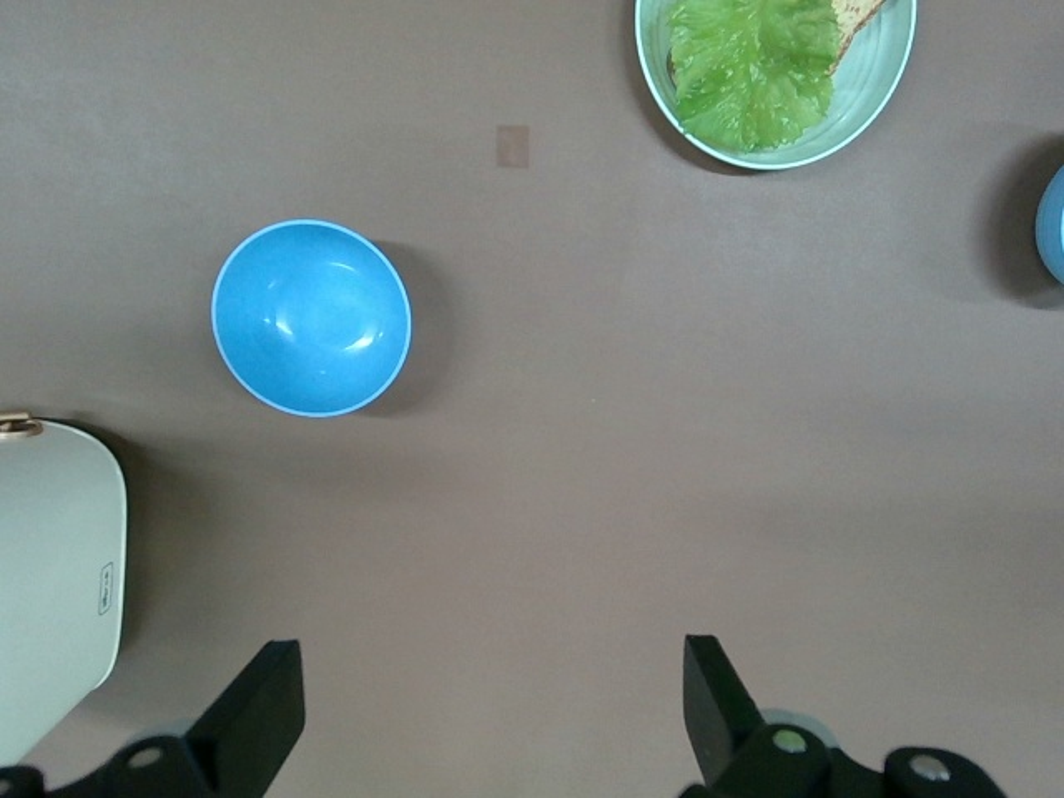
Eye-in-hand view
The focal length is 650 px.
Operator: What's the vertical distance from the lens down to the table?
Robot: about 505 millimetres
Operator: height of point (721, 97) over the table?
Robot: about 32 millimetres
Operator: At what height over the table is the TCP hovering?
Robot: about 357 millimetres
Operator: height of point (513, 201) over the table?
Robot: about 0 millimetres
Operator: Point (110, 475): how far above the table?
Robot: about 25 millimetres
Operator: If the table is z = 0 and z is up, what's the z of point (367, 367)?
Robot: about 22 millimetres
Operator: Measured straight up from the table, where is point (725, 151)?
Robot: about 20 millimetres
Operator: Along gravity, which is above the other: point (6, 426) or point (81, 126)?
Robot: point (6, 426)
